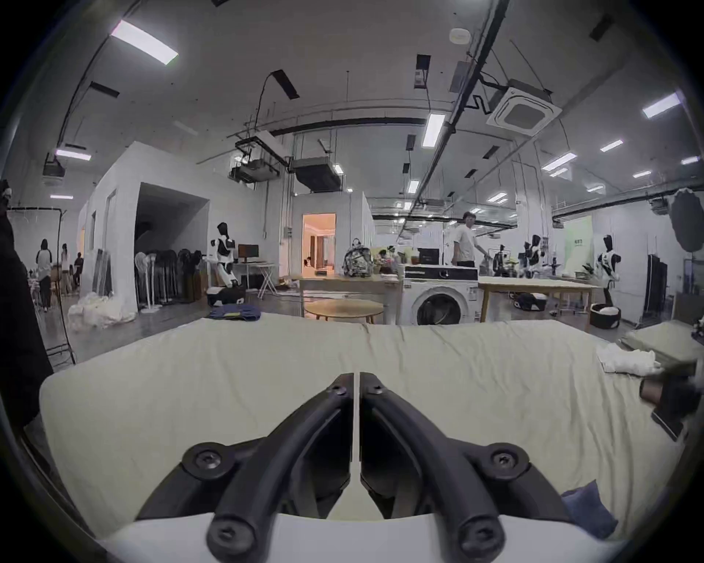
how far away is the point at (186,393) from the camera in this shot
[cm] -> 33.6 cm.
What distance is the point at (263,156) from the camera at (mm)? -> 4976 mm.
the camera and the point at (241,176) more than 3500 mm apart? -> Yes.
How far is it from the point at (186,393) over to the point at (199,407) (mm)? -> 70 mm.
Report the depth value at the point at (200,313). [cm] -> 286.3 cm.
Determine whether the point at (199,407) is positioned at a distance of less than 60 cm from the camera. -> Yes.
